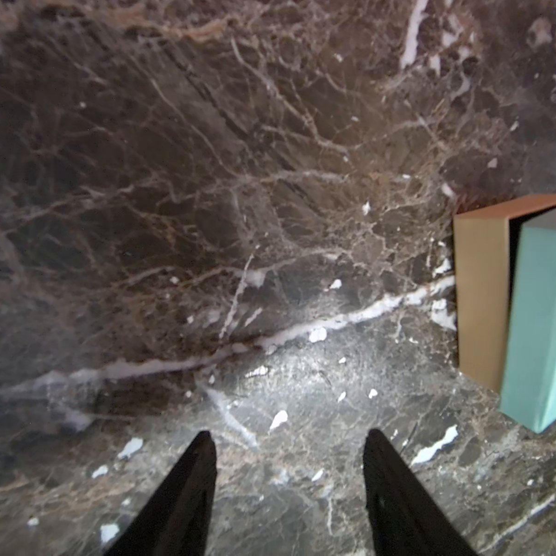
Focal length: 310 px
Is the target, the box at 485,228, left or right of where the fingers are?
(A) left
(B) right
(B)
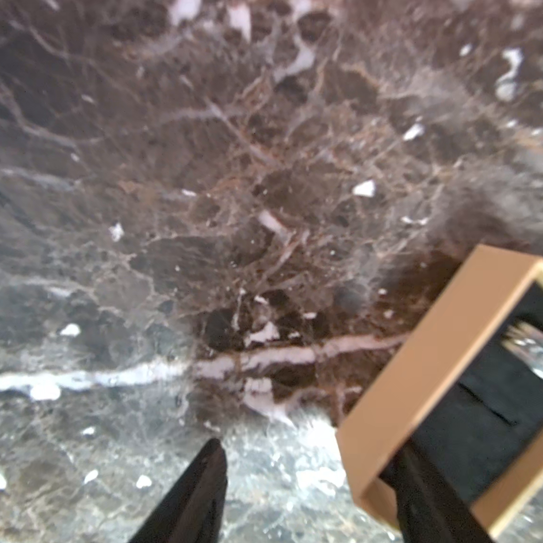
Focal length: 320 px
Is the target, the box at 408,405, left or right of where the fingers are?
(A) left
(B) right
(B)
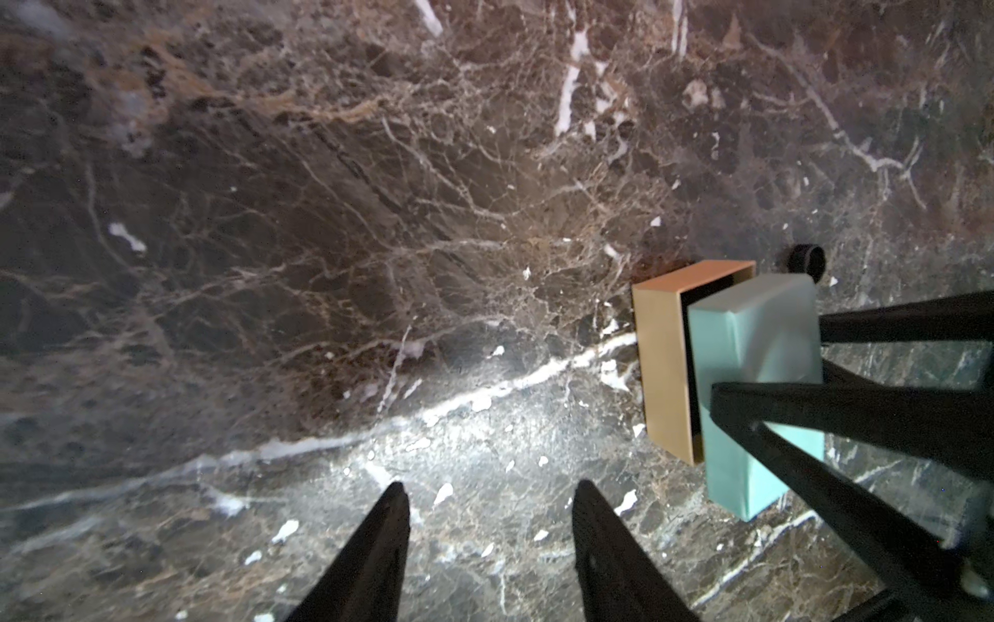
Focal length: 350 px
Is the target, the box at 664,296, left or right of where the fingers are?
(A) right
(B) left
(A)
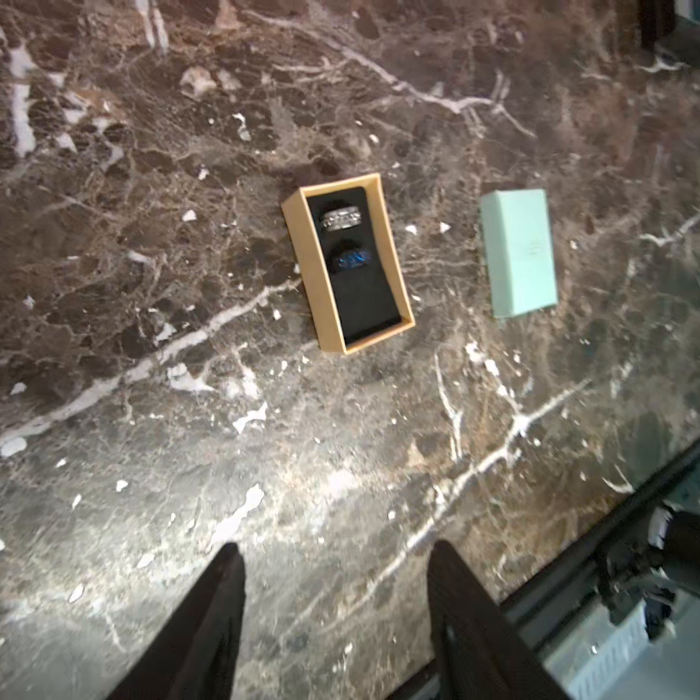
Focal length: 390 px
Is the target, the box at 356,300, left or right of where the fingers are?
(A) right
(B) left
(A)
